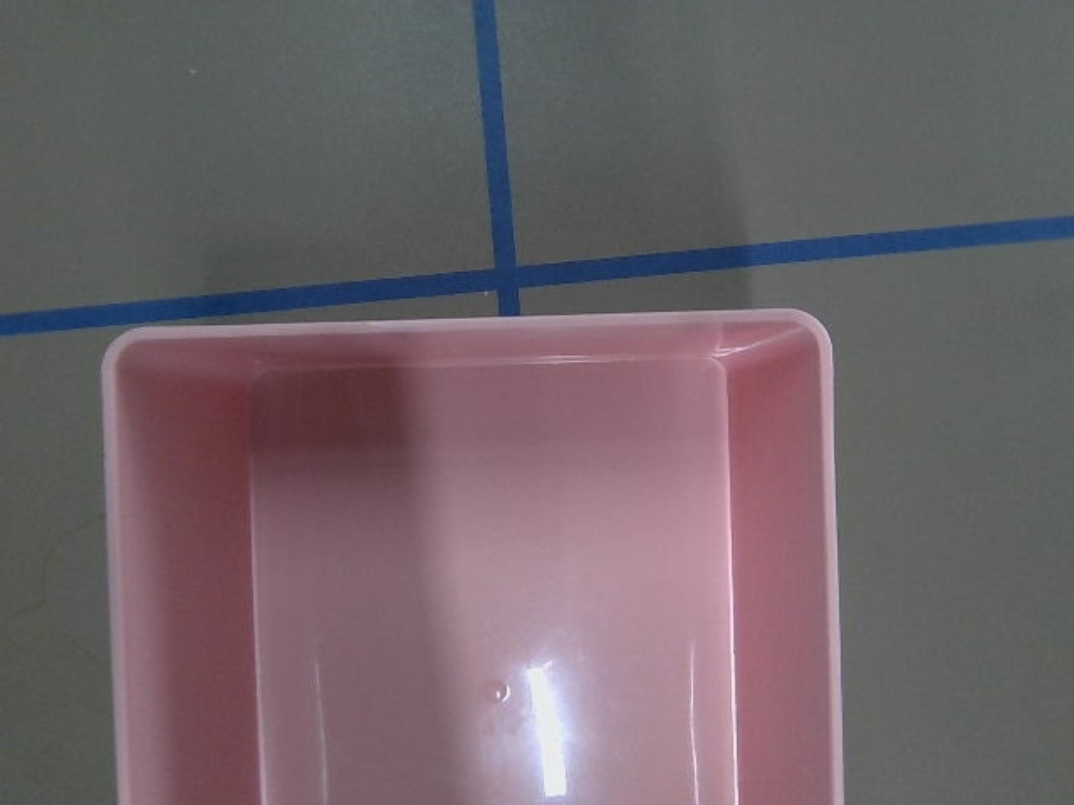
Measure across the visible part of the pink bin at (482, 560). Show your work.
Actual size: about 24.3 cm
Edges: (112, 574), (835, 556)
Apparent size = sqrt((835 - 112)^2 + (574 - 556)^2) = 723 px
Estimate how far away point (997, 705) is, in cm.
35.9
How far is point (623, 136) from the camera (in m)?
0.356
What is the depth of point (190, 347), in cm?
27.5
